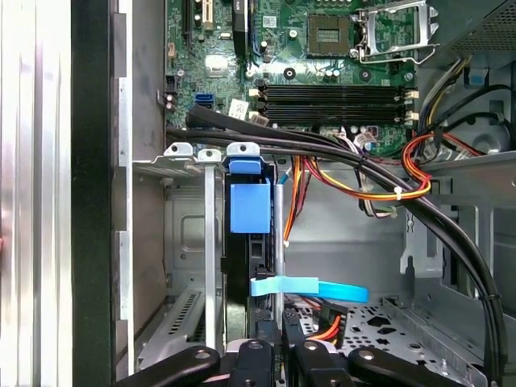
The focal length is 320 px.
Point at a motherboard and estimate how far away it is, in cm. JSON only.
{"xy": [275, 64], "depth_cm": 31.0}
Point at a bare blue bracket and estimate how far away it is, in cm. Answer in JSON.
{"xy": [296, 285], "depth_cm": 16.2}
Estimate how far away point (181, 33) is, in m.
0.30
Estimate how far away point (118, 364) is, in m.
0.16
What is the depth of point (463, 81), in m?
0.32
